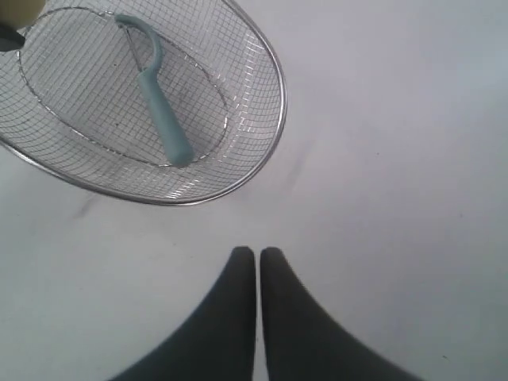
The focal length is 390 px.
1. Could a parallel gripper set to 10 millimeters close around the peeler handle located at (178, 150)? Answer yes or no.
no
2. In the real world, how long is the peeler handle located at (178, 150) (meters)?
close to 0.099 meters
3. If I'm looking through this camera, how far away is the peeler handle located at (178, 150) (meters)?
Close to 0.356 meters.
